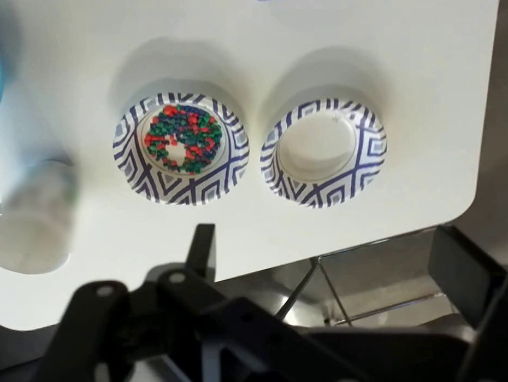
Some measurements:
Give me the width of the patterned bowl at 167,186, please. Somewhere near 14.9 cm.
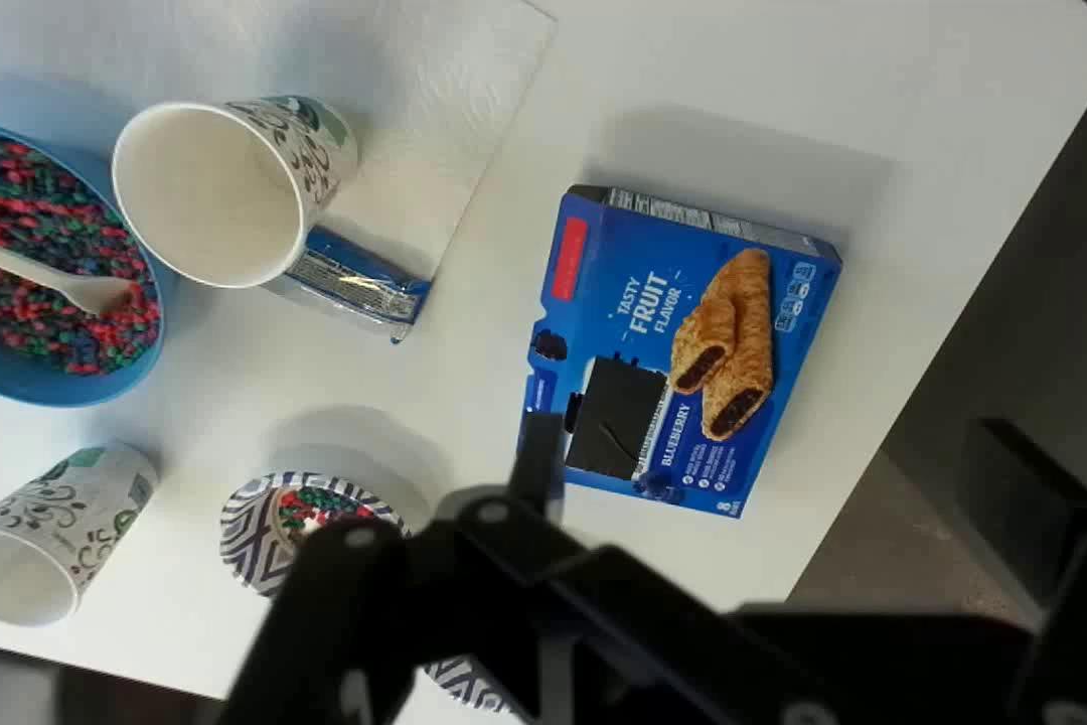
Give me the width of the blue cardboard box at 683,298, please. Somewhere near 16.5 cm.
